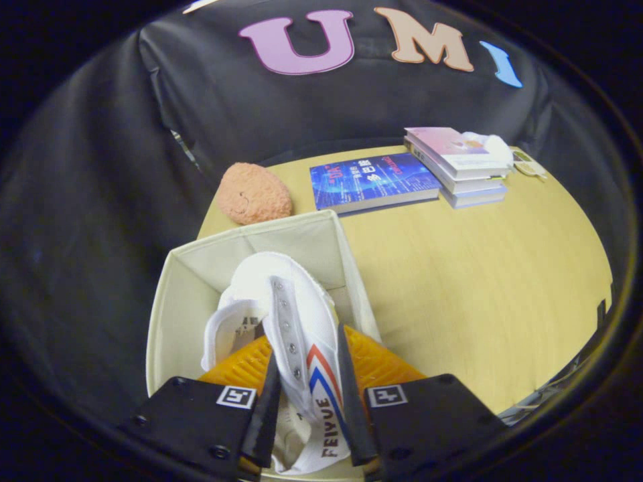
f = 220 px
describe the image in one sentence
A fisheye view of a gripper at a white sneaker in an open fabric box, with books and a rough orange lump on a wooden table and colorful letters on a dark cloth behind.
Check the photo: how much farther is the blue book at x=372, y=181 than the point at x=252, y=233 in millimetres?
222 mm
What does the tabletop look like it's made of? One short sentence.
It looks like light-colored wood.
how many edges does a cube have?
12 edges
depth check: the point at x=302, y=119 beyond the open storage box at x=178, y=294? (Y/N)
Y
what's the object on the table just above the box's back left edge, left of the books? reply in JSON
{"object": "rough orange-pink lump, possibly a sponge or fake rock"}
